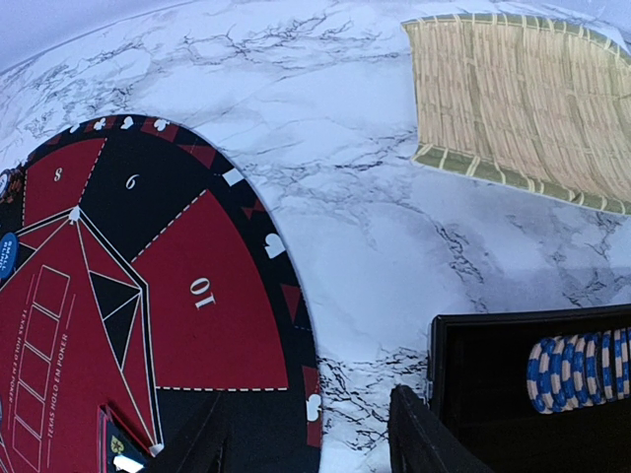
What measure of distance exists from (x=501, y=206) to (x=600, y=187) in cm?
7.1

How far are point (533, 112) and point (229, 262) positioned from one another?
9.05 inches

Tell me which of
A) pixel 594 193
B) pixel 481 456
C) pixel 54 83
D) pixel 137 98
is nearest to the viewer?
pixel 481 456

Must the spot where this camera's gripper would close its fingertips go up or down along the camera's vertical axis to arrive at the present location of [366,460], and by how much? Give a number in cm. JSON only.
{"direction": "down", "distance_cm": 7.2}

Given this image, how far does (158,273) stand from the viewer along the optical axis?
0.698 ft

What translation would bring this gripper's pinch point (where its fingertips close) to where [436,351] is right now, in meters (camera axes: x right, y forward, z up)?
(0.058, 0.048, -0.001)

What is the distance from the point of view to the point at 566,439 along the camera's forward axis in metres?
0.12

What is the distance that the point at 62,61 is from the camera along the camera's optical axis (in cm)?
35.8

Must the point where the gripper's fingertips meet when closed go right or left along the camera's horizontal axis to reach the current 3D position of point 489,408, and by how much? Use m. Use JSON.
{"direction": "right", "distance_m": 0.084}

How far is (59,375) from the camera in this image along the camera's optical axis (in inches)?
8.00

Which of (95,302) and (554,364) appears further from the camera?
(95,302)

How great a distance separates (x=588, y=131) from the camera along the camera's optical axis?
0.591 ft

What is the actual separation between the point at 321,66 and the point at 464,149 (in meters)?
0.14

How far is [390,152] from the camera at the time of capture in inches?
8.29

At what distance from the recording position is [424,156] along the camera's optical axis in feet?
0.56

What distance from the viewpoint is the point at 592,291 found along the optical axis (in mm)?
157

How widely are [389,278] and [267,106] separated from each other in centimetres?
15.2

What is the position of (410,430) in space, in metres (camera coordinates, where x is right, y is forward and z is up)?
(0.026, 0.073, -0.049)

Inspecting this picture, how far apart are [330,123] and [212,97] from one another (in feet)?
0.34

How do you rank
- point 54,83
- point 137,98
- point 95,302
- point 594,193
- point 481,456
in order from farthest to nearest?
point 54,83 > point 137,98 > point 95,302 > point 594,193 > point 481,456

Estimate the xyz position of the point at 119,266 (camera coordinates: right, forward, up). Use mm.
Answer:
(-136, 221, -23)

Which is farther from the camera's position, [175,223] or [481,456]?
[175,223]

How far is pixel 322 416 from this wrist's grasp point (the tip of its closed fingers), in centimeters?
8.9

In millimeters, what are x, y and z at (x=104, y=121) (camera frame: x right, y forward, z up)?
(-197, 278, 110)

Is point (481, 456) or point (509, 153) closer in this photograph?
point (481, 456)

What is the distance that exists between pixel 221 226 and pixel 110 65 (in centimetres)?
27.4

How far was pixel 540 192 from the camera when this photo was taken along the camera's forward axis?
0.480 feet
